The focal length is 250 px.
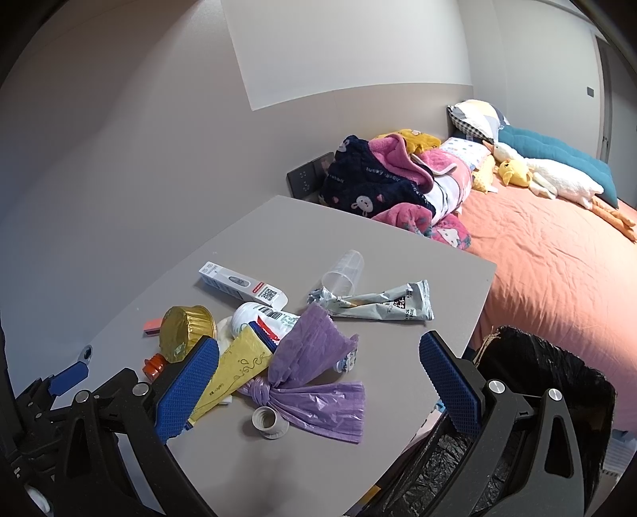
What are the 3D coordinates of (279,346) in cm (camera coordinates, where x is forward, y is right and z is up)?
(21.0, -3.5, -7.1)

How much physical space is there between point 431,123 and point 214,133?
1193 millimetres

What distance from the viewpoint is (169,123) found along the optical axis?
321mm

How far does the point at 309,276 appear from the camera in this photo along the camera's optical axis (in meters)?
0.344

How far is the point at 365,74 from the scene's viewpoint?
0.606 metres

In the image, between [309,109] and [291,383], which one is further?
[309,109]

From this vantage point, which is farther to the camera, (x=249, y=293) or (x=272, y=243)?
(x=272, y=243)

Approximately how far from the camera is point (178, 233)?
429 millimetres

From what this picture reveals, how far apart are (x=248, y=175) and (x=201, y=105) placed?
0.192m

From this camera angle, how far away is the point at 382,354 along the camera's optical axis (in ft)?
0.778

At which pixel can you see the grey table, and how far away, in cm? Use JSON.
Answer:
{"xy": [358, 235], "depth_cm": 39.1}

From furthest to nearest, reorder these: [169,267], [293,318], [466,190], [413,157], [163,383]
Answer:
[466,190] → [413,157] → [169,267] → [293,318] → [163,383]

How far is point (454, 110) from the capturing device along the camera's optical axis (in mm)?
1180

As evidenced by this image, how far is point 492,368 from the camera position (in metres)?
0.330

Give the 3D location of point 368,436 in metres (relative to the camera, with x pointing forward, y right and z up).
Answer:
(0.179, 0.044, -0.151)

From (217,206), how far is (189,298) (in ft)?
0.695

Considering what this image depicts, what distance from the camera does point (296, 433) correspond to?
19.1cm

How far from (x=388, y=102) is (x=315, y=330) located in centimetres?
91.7
